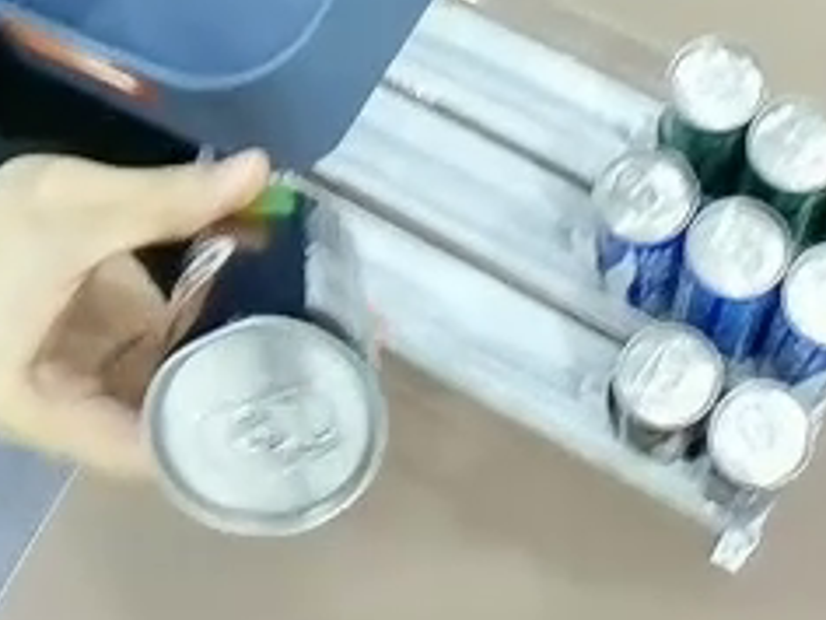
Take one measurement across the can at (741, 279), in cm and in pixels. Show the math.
Real span ≈ 4.6 cm
Opposite edges: (686, 260), (775, 291)
Apparent span = √((775 - 686)² + (291 - 260)²) = 94 px
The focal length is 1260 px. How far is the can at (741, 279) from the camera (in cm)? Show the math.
Distance from the camera = focal length × real span / apparent span = 1260 × 4.6 / 94 = 61.7 cm
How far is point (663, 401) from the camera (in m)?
0.607
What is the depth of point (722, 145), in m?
0.635
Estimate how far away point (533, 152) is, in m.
0.775
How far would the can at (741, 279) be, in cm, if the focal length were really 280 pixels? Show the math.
Distance from the camera = focal length × real span / apparent span = 280 × 4.6 / 94 = 13.7 cm
